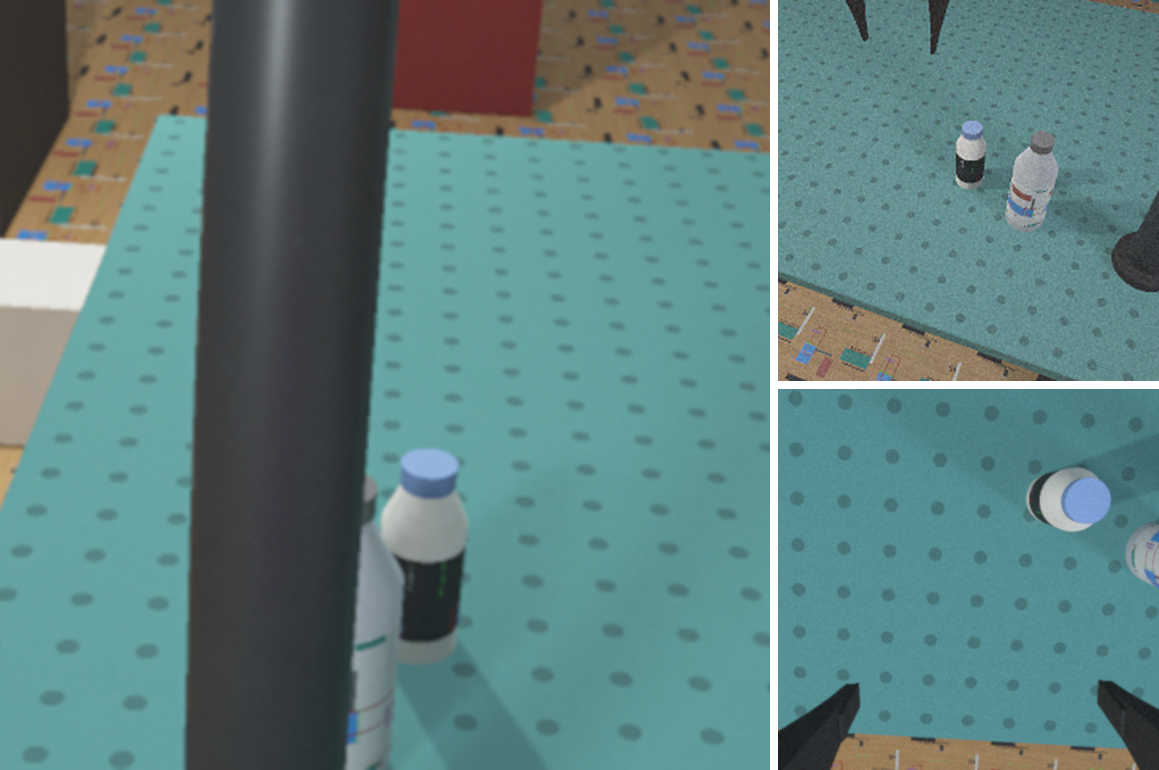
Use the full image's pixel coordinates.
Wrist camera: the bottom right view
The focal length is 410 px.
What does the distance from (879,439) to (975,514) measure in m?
0.110

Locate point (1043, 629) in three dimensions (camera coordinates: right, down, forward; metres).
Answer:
(0.075, 0.050, 0.411)

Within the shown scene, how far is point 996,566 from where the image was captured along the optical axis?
0.397 meters

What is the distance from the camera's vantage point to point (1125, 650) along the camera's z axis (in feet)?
1.366

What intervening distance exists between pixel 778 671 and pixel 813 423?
0.802ft

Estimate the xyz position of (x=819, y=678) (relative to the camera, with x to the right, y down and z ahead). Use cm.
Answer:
(-15.2, 10.1, 41.9)

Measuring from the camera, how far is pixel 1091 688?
16.73 inches

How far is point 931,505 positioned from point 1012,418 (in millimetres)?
107

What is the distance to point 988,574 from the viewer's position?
1.307 ft

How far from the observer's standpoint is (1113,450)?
375mm

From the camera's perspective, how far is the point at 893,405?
14.37 inches

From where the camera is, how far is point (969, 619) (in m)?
0.408

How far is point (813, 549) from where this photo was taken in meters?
0.391

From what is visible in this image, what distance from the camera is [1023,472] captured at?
37.8cm

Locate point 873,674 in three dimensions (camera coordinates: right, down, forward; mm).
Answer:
(-98, 97, 419)

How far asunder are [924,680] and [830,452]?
238 millimetres

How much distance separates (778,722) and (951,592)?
230 mm

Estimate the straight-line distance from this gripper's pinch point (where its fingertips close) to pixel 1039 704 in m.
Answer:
0.316

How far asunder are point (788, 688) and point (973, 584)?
219 mm
